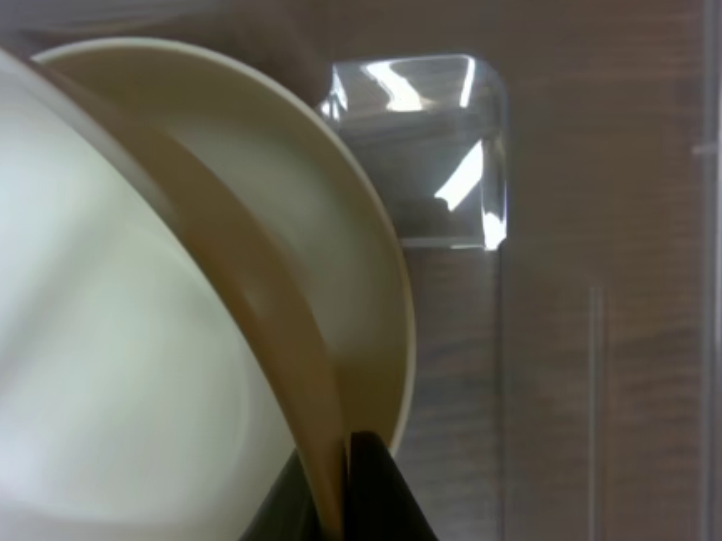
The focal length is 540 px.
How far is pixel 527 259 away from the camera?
22.5cm

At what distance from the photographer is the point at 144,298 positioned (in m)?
0.14

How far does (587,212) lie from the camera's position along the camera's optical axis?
221 millimetres

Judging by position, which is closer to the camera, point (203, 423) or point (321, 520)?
point (321, 520)

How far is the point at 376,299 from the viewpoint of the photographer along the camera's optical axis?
0.15m

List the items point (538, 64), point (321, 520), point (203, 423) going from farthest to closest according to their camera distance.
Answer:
point (538, 64)
point (203, 423)
point (321, 520)

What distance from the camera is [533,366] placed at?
228mm

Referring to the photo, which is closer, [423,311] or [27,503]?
[27,503]

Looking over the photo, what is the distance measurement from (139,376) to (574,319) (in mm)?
168

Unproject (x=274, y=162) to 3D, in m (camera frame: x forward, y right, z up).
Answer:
(0.145, -0.023, 0.029)

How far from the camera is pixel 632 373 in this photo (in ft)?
0.74

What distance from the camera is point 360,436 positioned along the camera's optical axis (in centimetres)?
8.8

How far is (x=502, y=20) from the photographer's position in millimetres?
219

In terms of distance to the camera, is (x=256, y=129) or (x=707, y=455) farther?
(x=707, y=455)

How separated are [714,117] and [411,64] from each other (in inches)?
4.68

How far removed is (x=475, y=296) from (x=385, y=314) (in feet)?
0.30

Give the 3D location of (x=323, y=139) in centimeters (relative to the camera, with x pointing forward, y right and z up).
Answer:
(13.6, -1.0, 3.3)

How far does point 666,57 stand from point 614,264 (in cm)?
8.3

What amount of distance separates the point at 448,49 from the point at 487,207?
66 millimetres

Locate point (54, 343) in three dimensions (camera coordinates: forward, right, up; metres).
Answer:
(0.137, -0.080, -0.019)

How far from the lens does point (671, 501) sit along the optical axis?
8.92 inches

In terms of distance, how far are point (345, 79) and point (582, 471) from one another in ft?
0.62

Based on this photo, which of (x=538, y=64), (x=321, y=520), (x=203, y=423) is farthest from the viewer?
(x=538, y=64)
